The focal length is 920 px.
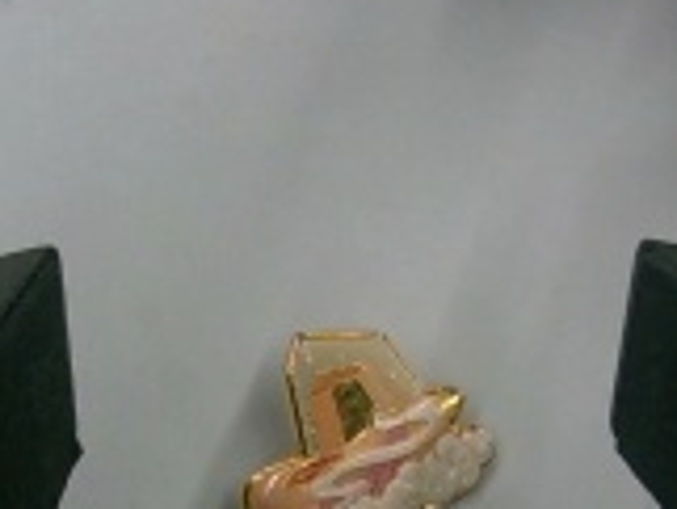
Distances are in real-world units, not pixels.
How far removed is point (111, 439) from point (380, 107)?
0.076 m

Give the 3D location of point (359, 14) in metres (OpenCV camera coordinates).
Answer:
(0.004, -0.045, 0.179)

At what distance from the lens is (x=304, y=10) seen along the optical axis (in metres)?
0.179

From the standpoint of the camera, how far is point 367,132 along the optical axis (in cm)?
16.5

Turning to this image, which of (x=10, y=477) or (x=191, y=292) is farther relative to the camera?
(x=191, y=292)

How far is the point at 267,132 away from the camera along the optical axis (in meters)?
0.163

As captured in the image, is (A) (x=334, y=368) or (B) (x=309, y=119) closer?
(A) (x=334, y=368)

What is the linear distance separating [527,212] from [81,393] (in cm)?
8.0

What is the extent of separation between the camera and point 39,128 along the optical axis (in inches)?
6.30

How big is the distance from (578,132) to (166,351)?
0.083 metres

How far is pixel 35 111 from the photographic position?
0.162 m

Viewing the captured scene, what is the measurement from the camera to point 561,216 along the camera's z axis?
159 millimetres

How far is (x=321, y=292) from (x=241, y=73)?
47mm

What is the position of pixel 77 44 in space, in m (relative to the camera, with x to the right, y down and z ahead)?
(-0.048, -0.038, 0.170)

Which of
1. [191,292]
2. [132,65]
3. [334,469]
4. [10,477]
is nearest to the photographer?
[10,477]

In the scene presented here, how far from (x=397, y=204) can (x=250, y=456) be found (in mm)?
51

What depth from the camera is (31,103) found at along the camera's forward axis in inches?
6.40

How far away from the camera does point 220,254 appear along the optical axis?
0.150m

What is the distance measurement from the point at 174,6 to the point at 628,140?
8.7 cm

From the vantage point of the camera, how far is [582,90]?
0.174 meters

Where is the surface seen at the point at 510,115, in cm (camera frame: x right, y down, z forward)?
(3.1, -2.4, 17.0)

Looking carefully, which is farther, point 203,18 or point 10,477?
point 203,18

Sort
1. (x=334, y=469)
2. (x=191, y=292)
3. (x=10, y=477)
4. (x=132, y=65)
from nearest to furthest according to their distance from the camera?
(x=10, y=477)
(x=334, y=469)
(x=191, y=292)
(x=132, y=65)
